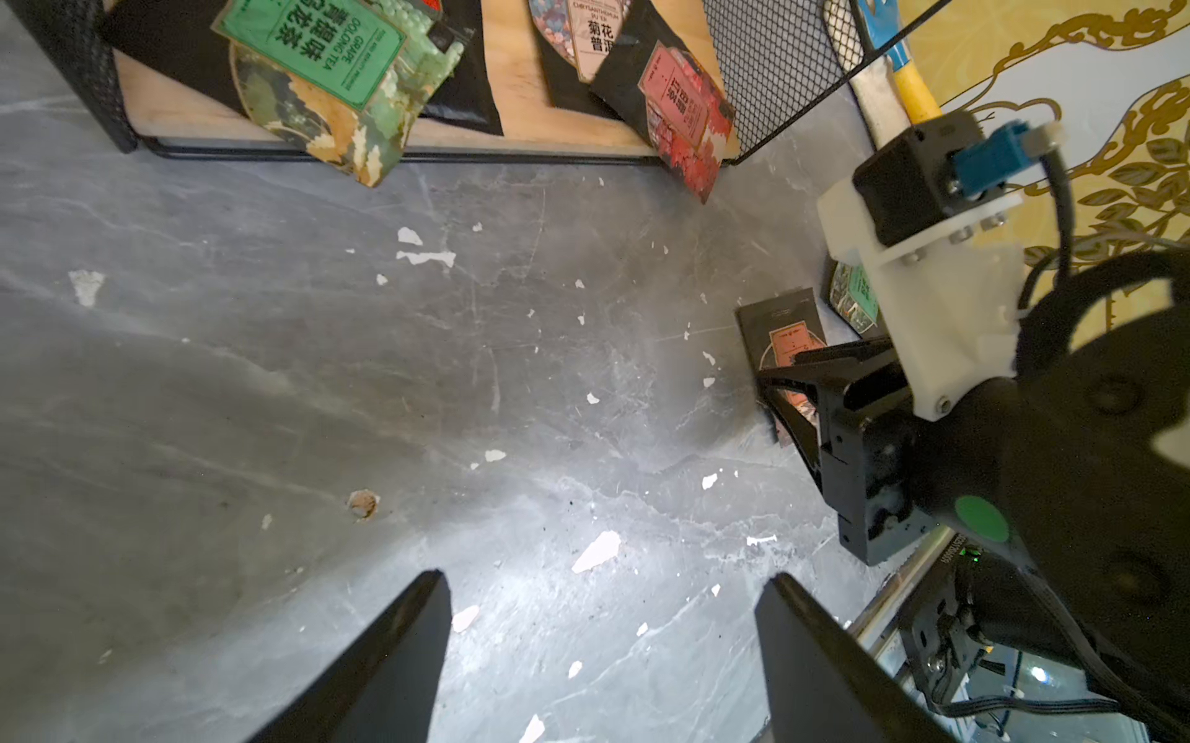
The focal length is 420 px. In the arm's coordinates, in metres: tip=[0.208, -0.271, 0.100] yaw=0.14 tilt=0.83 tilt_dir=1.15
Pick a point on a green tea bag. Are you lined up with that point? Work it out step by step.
Green tea bag: at (341, 68)
Where the gripper would land if it went straight down: (485, 531)
Error right in the image ≈ -0.069 m
Error up in the image ≈ 0.155 m
Image right, in the arm's axes = (cos(yaw), sin(yaw)) = (cos(0.14), sin(0.14)) = (0.990, 0.140)
Image up, in the arm's axes = (-sin(yaw), cos(yaw)) = (-0.140, 0.990)
Move = error right · image right + error up · image up = -0.069 · (0.990, 0.140) + 0.155 · (-0.140, 0.990) = (-0.090, 0.144) m
Goal = tip + move = (0.208, -0.271) + (-0.090, 0.144) = (0.118, -0.127) m
Length of the move = √((-0.090)² + 0.144²) = 0.170 m
Lined up (within 0.02 m)? 0.170 ≥ 0.02, so no
